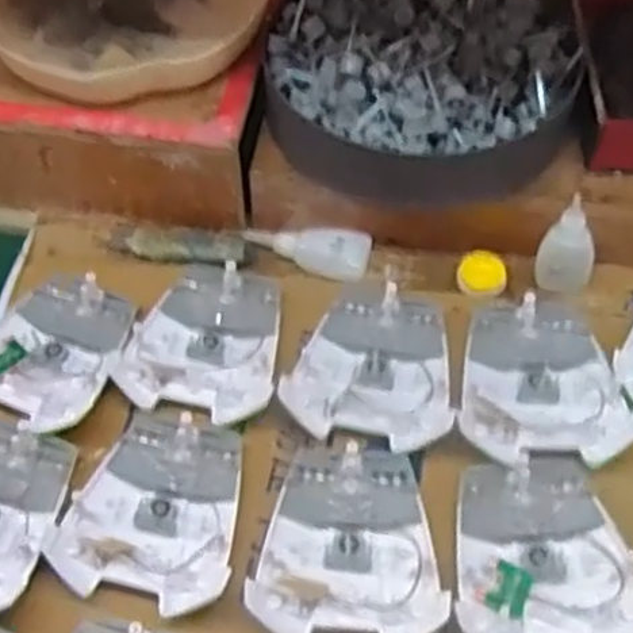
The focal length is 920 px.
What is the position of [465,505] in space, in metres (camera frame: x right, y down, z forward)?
(0.082, 0.104, 0.517)

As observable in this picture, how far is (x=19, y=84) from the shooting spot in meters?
0.625

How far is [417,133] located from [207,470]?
24.4cm

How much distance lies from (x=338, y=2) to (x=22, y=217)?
0.906 feet

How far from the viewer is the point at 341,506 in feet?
1.705

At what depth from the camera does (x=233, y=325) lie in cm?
59.4

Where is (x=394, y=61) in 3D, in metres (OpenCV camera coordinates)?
(0.051, -0.169, 0.599)

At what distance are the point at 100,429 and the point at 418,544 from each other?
20.1cm

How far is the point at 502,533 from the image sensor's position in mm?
506

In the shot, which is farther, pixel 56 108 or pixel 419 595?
pixel 56 108

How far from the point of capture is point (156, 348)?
0.577 metres

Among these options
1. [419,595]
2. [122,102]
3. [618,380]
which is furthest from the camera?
[122,102]

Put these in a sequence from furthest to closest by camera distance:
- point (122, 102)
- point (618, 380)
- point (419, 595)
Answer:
point (122, 102), point (618, 380), point (419, 595)

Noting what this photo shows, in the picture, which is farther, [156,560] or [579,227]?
[579,227]

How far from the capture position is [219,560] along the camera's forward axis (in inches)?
19.32

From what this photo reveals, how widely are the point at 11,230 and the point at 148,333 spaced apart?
0.506ft

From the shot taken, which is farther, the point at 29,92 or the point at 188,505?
the point at 29,92

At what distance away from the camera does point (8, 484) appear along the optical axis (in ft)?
1.737

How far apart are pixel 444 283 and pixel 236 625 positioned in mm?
272

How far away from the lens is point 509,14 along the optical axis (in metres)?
0.636

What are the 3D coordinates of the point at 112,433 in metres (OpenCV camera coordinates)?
(-0.124, 0.070, 0.556)

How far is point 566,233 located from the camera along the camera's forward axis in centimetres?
58.0

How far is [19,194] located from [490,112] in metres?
0.336
